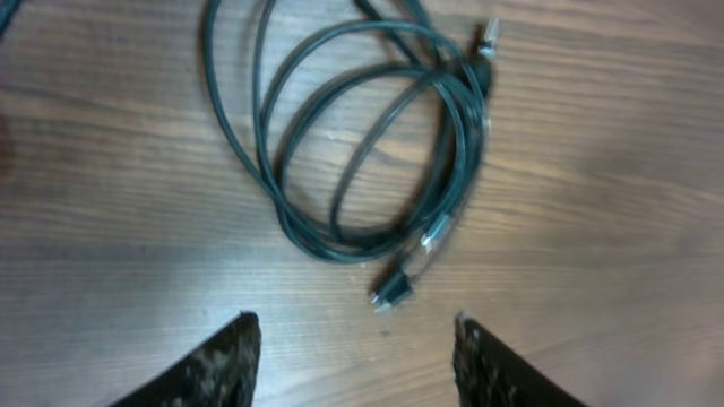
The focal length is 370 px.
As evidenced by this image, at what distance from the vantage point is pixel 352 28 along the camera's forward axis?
19.5 cm

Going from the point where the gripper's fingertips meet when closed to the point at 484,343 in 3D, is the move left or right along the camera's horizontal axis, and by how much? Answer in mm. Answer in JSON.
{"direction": "right", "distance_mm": 26}

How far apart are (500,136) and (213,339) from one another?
0.233m

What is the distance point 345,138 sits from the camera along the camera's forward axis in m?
0.214

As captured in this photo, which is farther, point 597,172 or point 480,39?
point 597,172

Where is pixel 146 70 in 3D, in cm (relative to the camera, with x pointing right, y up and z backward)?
(-10.0, 6.2, -16.9)

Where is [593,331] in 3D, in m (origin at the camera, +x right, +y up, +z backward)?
(0.237, -0.132, -0.375)

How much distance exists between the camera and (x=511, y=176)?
0.271m

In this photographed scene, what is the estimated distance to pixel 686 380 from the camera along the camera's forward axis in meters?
0.495

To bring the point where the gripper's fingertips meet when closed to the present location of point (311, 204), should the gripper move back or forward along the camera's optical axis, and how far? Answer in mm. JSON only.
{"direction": "forward", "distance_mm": 123}

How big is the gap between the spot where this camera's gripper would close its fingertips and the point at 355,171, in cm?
13.9

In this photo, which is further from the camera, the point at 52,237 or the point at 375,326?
the point at 375,326

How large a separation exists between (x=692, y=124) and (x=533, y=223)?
0.192 metres

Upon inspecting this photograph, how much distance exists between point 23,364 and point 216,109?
0.538 feet

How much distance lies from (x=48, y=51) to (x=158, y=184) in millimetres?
70

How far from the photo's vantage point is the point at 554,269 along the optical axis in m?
0.321

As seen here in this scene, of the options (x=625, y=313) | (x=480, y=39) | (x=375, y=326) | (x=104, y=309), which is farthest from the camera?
(x=625, y=313)

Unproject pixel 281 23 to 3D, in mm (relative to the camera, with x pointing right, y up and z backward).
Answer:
(-41, 91, -184)

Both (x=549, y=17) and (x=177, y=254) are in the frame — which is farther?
(x=549, y=17)

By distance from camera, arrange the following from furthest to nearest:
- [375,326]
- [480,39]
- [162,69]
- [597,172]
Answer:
[597,172] > [375,326] > [480,39] > [162,69]

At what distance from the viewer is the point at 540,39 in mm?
244

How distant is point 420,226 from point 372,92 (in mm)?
94

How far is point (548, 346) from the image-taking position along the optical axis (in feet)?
1.155

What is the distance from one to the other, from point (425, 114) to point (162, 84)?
0.145 m

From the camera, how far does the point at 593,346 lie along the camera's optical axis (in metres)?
0.383

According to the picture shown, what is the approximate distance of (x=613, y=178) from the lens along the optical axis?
0.314 m

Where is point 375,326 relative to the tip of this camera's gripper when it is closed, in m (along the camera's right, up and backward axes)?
(0.009, -0.054, -0.169)
